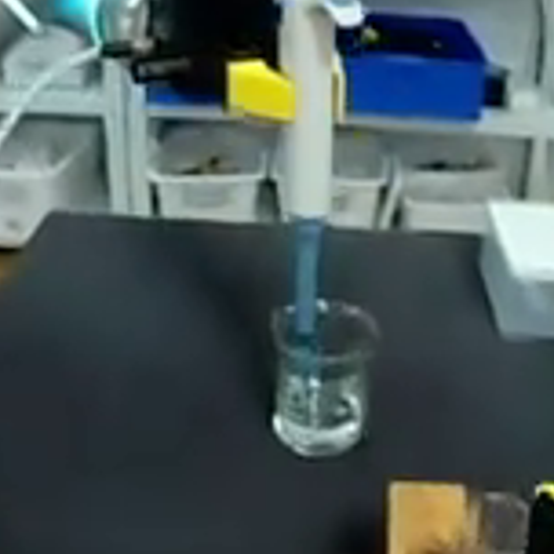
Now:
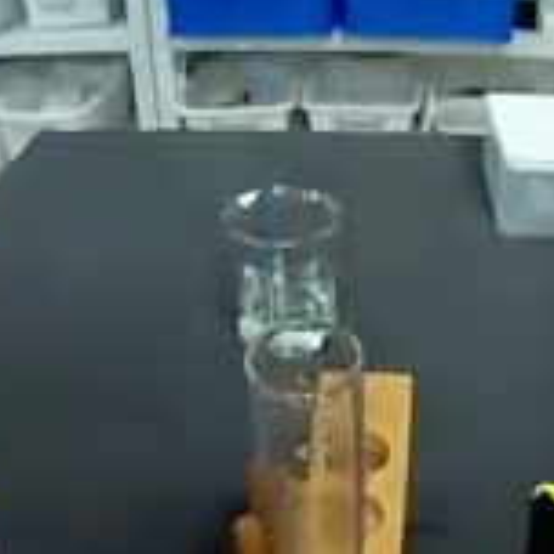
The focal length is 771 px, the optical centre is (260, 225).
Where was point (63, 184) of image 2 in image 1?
[78, 265]
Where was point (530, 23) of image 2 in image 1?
[498, 102]
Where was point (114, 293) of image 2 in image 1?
[147, 386]
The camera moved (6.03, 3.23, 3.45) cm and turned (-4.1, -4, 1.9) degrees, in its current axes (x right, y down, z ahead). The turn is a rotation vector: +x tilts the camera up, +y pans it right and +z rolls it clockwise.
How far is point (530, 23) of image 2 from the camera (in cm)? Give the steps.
In image 1: (498, 102)
Lens distortion: too large to triangulate
Estimated depth ≈ 184.1 cm
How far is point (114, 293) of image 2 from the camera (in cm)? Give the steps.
In image 1: (147, 386)
Lens distortion: small
Corrected for the turn = (147, 386) rotated by (4.1, 4, -1.9) degrees = (207, 331)
Disparity in x = 207 - 114 = 93 px
Pixels from centre = 207 - 260 = -53 px
Depth = (focal length × move right - pixels from centre × move ahead) / disparity = (771 × 6.03 - (-53) × 3.45) / 93 = (4649.13 - (-182.85)) / 93 = 4831.98 / 93 = 52.0 cm
